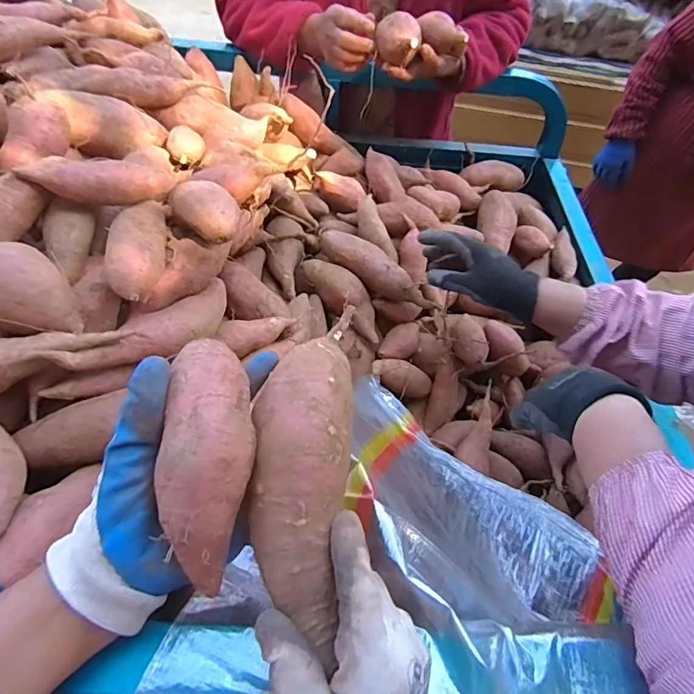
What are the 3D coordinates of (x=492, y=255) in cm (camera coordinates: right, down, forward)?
(17.9, -11.2, 58.4)

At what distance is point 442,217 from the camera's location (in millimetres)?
865

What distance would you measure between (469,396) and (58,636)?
62.1 cm

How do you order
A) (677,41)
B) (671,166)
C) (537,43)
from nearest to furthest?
(677,41) → (671,166) → (537,43)

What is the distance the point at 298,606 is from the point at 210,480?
0.085m

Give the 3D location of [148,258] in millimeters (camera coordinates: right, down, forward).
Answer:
(-167, -74, 405)

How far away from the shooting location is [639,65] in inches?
51.06

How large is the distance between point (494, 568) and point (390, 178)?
615mm

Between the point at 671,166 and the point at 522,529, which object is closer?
the point at 522,529

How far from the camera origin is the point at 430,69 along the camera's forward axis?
758 millimetres

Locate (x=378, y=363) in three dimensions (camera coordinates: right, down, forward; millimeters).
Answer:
(43, 21, 646)

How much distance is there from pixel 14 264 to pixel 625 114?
153.5 centimetres

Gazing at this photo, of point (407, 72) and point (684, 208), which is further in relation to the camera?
point (684, 208)

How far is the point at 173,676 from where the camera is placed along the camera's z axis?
297mm

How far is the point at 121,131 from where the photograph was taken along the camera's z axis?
0.572m

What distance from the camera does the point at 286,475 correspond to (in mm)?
276

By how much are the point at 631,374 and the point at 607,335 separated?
5.4 centimetres

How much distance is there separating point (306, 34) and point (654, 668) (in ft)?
3.078

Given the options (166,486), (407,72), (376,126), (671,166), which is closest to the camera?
(166,486)

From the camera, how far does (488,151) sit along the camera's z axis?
1.066 meters

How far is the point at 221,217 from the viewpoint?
0.444 meters

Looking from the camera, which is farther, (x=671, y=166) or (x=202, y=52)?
(x=671, y=166)

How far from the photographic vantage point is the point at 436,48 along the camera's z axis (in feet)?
2.343
